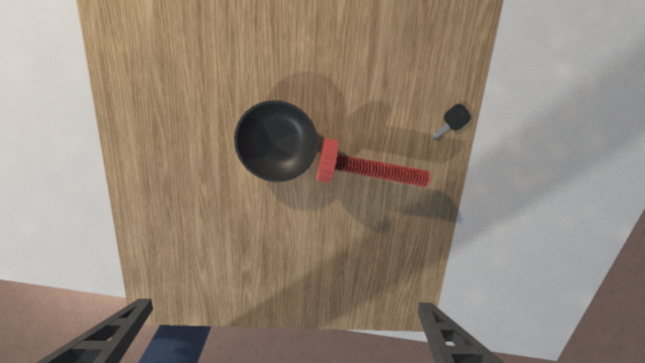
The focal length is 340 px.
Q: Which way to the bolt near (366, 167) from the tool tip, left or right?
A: Right
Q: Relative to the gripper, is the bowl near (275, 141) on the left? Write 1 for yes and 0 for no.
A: 1
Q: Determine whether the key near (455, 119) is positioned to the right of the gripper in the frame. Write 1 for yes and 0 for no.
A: 1
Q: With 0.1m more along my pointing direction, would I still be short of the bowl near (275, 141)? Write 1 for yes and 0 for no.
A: 1
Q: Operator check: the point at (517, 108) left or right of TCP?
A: Right
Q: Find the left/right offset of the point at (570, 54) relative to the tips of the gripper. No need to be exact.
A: Right: 11in
